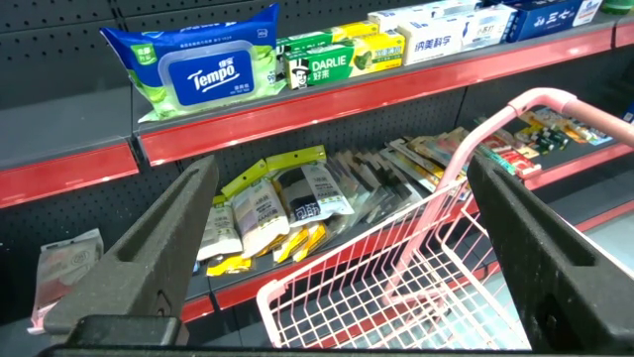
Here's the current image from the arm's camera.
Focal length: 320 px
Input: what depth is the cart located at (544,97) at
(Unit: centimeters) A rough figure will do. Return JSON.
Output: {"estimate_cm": 52}
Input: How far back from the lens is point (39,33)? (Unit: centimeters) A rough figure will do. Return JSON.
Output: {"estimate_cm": 53}
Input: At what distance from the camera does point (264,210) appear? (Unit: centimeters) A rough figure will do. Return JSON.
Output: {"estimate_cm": 77}
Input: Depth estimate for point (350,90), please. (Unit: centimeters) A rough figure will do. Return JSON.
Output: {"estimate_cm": 49}
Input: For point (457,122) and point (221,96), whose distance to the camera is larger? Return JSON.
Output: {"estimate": "point (457,122)"}
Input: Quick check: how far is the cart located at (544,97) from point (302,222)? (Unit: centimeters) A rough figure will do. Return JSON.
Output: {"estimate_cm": 51}
